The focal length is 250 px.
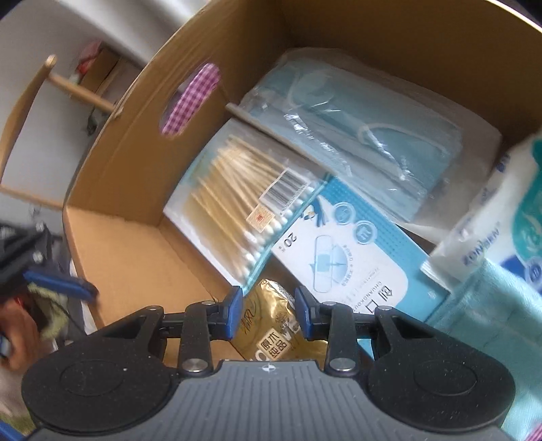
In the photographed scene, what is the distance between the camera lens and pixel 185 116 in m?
0.202

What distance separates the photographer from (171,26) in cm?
70.1

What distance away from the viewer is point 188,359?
0.064m

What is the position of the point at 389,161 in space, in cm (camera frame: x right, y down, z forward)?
(7.7, -4.5, 14.6)

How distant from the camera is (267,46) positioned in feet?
0.660

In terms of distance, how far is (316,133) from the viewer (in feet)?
0.559

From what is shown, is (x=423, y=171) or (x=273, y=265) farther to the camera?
(x=273, y=265)

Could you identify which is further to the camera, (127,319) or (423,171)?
(423,171)

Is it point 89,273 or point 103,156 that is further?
point 103,156

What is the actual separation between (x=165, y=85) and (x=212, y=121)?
0.065m

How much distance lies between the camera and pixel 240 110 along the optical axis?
20.4 cm

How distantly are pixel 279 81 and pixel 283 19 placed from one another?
7.3cm

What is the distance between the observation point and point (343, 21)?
0.138 metres

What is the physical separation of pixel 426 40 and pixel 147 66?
19.9 cm

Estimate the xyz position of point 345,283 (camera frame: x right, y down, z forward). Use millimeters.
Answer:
(45, 31, 144)

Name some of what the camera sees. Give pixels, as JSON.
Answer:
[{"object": "gold tissue packet", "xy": [271, 325]}]

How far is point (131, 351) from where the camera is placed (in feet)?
0.198

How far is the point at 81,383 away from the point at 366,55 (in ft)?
0.819
